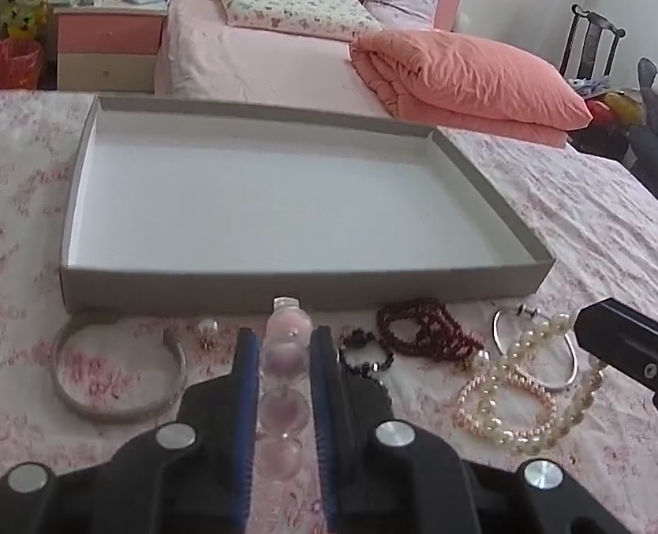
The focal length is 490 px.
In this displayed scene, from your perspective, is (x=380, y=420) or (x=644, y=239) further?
(x=644, y=239)

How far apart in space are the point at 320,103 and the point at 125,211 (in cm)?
108.6

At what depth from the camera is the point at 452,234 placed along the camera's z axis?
0.381 metres

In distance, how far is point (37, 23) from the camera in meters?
1.545

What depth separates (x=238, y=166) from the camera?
372 millimetres

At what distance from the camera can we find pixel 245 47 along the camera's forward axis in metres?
1.484

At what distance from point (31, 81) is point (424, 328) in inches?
75.23

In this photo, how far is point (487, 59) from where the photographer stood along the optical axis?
131.2 centimetres

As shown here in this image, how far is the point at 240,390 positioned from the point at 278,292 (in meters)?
0.171

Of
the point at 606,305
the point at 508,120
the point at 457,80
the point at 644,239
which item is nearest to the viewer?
the point at 606,305

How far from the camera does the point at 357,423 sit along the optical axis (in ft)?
0.260

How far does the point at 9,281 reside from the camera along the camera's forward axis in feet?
0.748

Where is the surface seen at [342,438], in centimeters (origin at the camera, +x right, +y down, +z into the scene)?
(0.3, 2.8, 7.5)

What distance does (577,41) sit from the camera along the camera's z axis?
2.312 metres

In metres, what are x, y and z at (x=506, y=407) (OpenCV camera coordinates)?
(0.105, 0.083, 0.264)

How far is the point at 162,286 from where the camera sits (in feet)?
0.752

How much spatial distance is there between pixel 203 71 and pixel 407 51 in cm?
59.0

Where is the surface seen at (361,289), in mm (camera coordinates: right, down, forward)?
(19, 13, 275)

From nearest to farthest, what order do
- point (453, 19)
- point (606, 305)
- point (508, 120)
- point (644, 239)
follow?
1. point (606, 305)
2. point (644, 239)
3. point (508, 120)
4. point (453, 19)

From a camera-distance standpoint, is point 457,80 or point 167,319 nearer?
point 167,319

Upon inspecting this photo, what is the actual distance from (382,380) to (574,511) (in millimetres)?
203

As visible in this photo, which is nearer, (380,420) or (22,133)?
(380,420)

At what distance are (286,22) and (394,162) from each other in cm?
149.4
